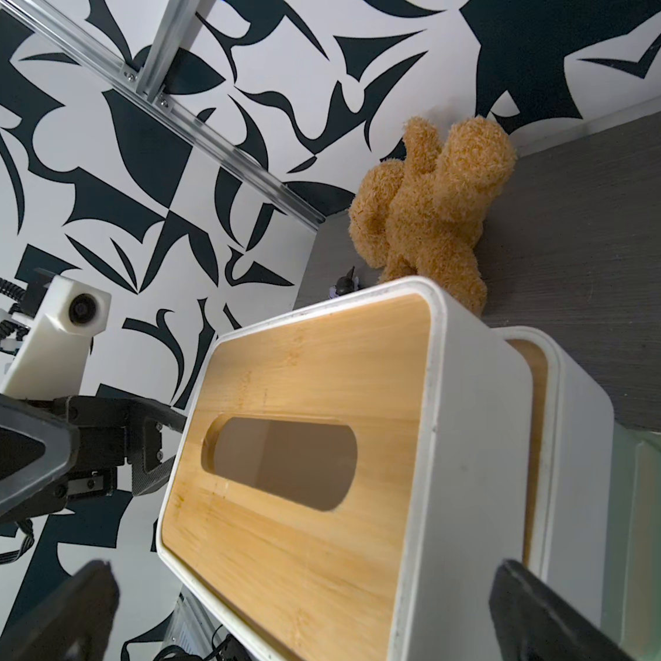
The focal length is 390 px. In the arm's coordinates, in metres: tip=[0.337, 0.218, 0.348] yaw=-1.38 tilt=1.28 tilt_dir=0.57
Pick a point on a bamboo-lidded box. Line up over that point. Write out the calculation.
Bamboo-lidded box: at (342, 522)
Spot straight below the gripper: (379, 589)
Offset right in the picture ~ -0.013 m
Offset up in the picture ~ 0.019 m
Picture right, in the arm's axes = (cos(yaw), sin(yaw)) = (cos(-1.38), sin(-1.38)) = (0.190, -0.982)
Picture up, in the arm's axes = (-sin(yaw), cos(yaw)) = (0.982, 0.190)
Move = offset right * picture right + offset up * picture up = -0.013 * (0.190, -0.982) + 0.019 * (0.982, 0.190) = (0.016, 0.016) m
Target = tip + move = (0.337, 0.218) + (0.016, 0.016) = (0.353, 0.234) m
Distance to move = sqrt(0.016**2 + 0.016**2) = 0.023 m
Lined up already (within 0.02 m)? 0.023 >= 0.02, so no
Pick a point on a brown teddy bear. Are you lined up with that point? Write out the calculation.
Brown teddy bear: at (436, 232)
Spot straight below the gripper: (379, 589)
Offset right in the picture ~ -0.055 m, ignoring height (the point only appears right of the landing spot because of the viewpoint)
Offset up in the picture ~ 0.376 m
Picture right, in the arm's axes = (cos(yaw), sin(yaw)) = (cos(-1.38), sin(-1.38)) = (0.190, -0.982)
Picture up, in the arm's axes = (-sin(yaw), cos(yaw)) = (0.982, 0.190)
Move = offset right * picture right + offset up * picture up = -0.055 * (0.190, -0.982) + 0.376 * (0.982, 0.190) = (0.359, 0.125) m
Target = tip + move = (0.337, 0.218) + (0.359, 0.125) = (0.696, 0.343) m
Distance to move = sqrt(0.359**2 + 0.125**2) = 0.380 m
Lined up (within 0.02 m)? 0.380 >= 0.02, so no
